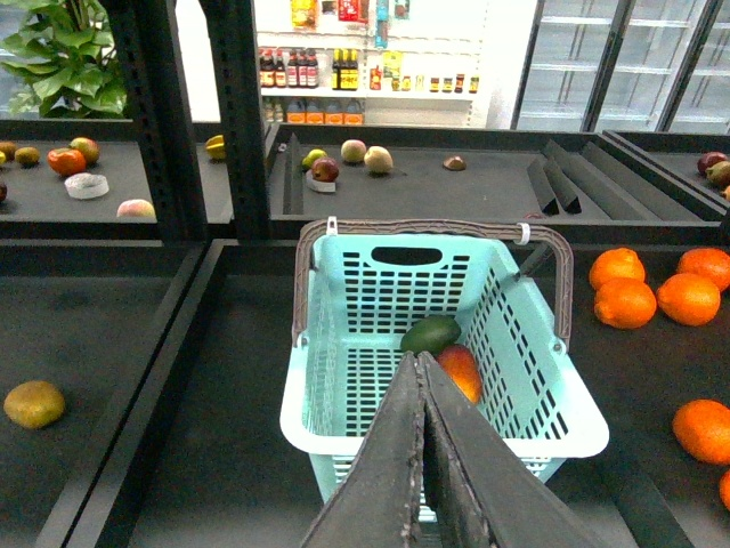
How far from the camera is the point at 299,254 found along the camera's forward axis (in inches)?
18.42

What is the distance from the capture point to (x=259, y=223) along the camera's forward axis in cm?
91.8

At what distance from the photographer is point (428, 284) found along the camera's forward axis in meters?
0.71

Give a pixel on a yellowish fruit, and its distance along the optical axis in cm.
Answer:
(34, 403), 58.6 cm

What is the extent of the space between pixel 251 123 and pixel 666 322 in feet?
2.78

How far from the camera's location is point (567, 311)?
0.47 m

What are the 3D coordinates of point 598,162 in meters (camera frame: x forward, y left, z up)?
(1.571, -0.811, 0.410)

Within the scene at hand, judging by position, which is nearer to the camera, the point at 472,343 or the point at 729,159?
the point at 472,343

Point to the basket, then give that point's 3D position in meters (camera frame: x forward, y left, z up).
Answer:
[343, 297], at (0.719, 0.033, -0.026)

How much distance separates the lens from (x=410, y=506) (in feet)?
0.20

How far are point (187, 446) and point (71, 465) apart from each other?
135 millimetres

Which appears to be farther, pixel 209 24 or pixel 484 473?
pixel 209 24

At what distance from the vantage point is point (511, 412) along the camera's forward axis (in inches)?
21.61

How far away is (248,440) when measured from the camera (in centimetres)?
60.0

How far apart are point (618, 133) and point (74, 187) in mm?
1808

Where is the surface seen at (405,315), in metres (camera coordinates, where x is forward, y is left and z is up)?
(0.739, -0.066, -0.056)

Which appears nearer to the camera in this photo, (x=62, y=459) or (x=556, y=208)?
(x=62, y=459)

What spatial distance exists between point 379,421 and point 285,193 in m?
1.23

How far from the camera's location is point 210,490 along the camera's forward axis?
540 mm

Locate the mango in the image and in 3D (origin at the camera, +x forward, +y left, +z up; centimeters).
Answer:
[460,371], at (63.2, -13.3, -12.6)
